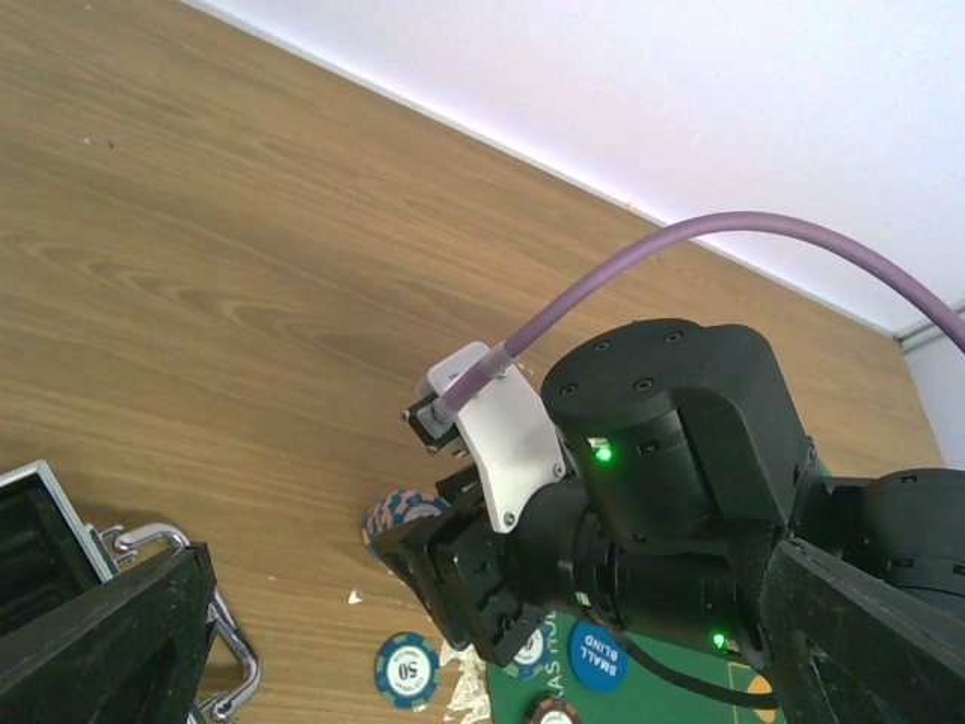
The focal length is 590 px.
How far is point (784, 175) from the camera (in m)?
0.663
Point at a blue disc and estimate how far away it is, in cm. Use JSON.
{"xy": [597, 662], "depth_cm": 40.0}
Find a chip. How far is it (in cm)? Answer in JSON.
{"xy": [407, 662], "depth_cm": 34.7}
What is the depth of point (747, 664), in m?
0.197
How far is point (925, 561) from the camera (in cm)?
16.4
